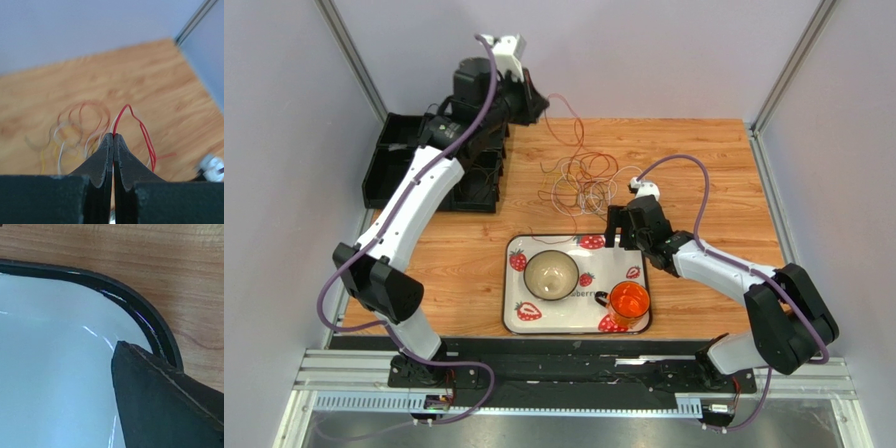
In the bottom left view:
<question>Can you tell me whether the surface at (151, 382) or the surface at (49, 378) is closer to the camera? Tell me briefly.</question>
<answer>Looks like the surface at (151, 382).</answer>
<question>How far off is the surface at (112, 317) from whoever took this picture (centimetres)? Tell me briefly.</question>
<answer>The surface at (112, 317) sits about 19.2 centimetres away.</answer>
<question>Distance of the surface at (85, 398) from the lens (centimetres)? Tell me briefly.</question>
<answer>20.4 centimetres, roughly.</answer>
<question>Is the surface at (65, 311) in excess of 8 centimetres from the lens?</question>
<answer>Yep</answer>
<question>Camera-to-surface at (187, 297) range (centimetres)? Tell me briefly.</question>
<answer>20.5 centimetres or so.</answer>
<question>If I'm looking through this camera, how far away is the surface at (110, 384) (centimetres)? Tell me briefly.</question>
<answer>Maybe 20.4 centimetres.</answer>
<question>Next, the distance between the surface at (85, 398) and the surface at (112, 317). [centimetres] Tell me briefly.</question>
<answer>Estimated: 3.6 centimetres.</answer>
